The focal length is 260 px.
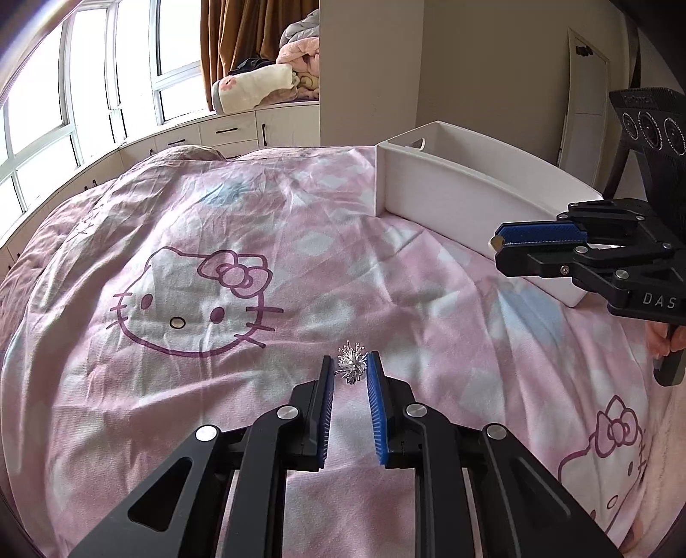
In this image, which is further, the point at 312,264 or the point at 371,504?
the point at 312,264

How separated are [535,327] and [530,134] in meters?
1.30

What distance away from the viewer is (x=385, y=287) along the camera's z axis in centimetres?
24.0

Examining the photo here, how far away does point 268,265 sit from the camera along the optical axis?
247 mm

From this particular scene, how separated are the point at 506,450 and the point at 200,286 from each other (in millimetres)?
246

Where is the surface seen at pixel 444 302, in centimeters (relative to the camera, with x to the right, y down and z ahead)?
(9.0, 0.5, 22.7)

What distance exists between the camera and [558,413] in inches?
5.57

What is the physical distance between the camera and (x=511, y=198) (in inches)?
8.01

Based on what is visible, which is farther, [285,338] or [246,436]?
[285,338]

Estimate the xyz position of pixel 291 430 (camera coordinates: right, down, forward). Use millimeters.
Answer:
(-17, 42, 74)

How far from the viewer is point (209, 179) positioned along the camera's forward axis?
365mm

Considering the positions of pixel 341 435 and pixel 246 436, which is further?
pixel 341 435

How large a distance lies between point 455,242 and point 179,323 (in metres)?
0.30

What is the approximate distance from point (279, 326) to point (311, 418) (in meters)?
0.13

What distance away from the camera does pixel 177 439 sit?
0.13 m

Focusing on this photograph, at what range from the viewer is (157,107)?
132.9cm

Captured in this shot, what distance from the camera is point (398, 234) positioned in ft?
0.97

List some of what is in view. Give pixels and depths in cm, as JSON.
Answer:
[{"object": "white box", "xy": [450, 198], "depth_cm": 25.8}, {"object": "pink bedspread", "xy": [257, 241], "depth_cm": 26.9}, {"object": "spiky silver brooch", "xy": [352, 367], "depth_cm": 13.2}]
